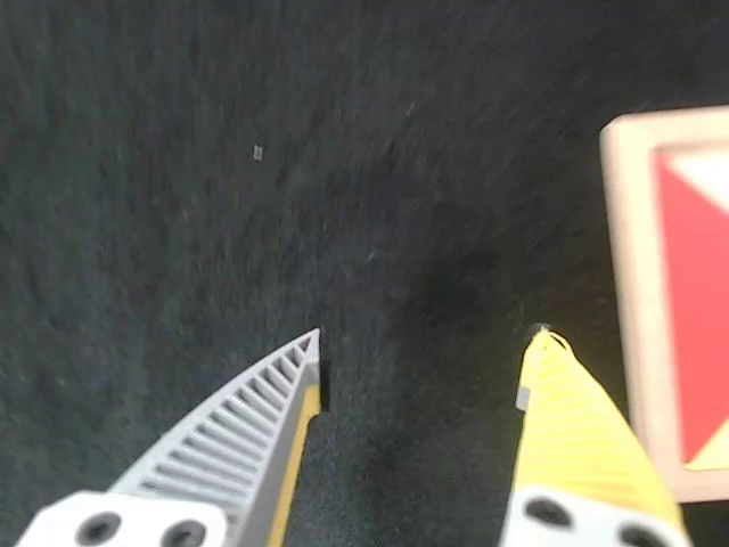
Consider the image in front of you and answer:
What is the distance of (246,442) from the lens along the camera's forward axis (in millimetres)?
91

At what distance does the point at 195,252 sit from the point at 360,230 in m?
0.05

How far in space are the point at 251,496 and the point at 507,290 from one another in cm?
10.8

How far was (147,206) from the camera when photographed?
0.17 metres

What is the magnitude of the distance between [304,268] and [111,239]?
63 millimetres

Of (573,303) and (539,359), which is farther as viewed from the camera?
(573,303)

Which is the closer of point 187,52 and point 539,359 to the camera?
point 539,359

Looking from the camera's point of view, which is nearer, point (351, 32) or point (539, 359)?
point (539, 359)

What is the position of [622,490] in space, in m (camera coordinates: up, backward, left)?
(-0.034, -0.079, -0.041)

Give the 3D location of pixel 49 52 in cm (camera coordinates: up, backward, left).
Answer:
(6.8, -16.6, 9.7)

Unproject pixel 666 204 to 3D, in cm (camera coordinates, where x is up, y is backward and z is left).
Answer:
(1.8, -15.3, -9.3)

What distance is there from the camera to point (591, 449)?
0.288 ft

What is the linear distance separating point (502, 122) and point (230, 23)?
9.1cm

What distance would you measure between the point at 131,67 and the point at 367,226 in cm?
9.0

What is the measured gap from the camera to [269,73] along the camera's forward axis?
0.16 m

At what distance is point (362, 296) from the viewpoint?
0.16 m

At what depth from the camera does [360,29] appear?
16.3 cm

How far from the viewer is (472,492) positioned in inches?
6.45

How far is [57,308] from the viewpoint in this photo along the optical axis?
16.7 centimetres

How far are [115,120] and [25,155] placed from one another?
3.1 cm

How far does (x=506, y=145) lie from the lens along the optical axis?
0.16 metres
